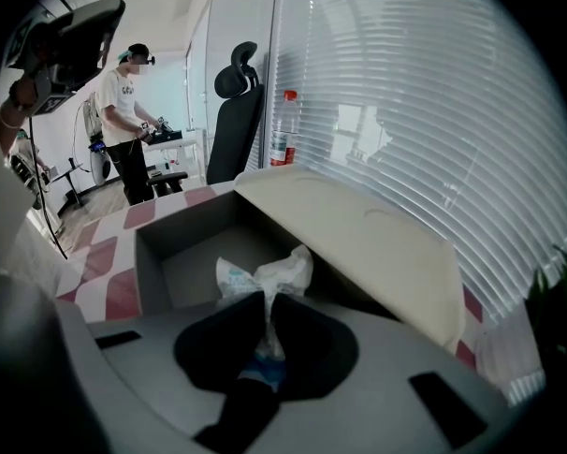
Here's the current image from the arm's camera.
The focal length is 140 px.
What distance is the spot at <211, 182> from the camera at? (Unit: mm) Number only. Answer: 654
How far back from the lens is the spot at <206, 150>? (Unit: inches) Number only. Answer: 29.1
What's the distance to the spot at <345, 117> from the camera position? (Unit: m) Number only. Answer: 0.297
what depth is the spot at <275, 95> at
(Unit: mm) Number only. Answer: 429
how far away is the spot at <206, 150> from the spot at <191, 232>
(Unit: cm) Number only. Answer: 84.3
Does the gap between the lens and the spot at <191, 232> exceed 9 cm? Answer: Yes.
